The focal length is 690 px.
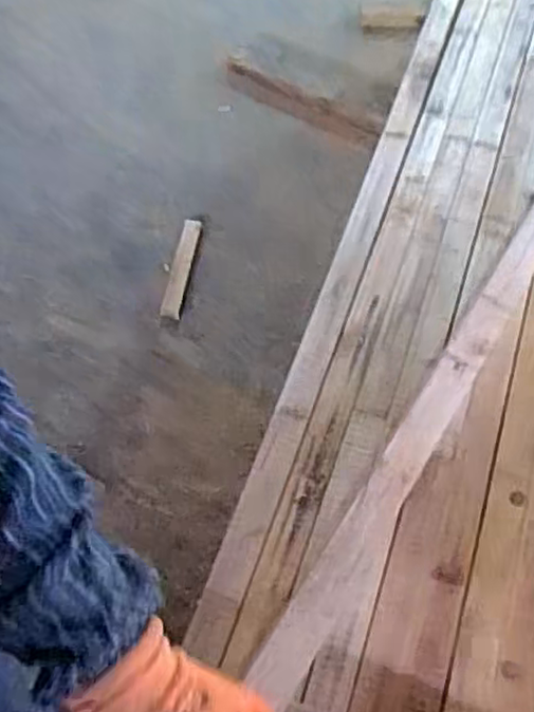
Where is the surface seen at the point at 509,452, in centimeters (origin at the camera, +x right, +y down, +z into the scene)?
(26.1, 10.5, 72.9)

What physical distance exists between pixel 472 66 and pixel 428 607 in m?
0.845

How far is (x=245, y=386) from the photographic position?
1537mm

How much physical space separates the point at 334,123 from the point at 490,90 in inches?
39.02

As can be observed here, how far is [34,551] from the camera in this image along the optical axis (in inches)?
14.85

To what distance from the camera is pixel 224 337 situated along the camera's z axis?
1.613m

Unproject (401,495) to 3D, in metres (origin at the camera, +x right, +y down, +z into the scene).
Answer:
(0.126, 0.132, 0.637)

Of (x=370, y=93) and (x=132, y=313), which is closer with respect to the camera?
(x=132, y=313)

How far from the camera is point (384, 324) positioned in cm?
83.2

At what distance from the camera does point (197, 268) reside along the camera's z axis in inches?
67.52

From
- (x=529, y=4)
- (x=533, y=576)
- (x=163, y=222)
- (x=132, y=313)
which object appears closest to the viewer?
(x=533, y=576)

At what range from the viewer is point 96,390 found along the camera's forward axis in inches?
59.01

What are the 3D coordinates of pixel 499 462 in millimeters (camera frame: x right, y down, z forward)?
(249, 115, 724)

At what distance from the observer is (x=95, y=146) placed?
78.36 inches

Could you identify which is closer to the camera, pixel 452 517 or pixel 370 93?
pixel 452 517

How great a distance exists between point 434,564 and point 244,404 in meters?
0.856

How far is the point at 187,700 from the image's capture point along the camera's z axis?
15.43 inches

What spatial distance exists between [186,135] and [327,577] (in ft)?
5.374

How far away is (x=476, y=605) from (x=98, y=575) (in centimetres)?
42.4

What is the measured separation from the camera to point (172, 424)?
1475 mm

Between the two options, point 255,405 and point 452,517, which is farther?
point 255,405

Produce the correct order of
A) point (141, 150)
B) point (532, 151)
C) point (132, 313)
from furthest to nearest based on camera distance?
1. point (141, 150)
2. point (132, 313)
3. point (532, 151)

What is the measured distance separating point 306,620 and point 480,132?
751 millimetres
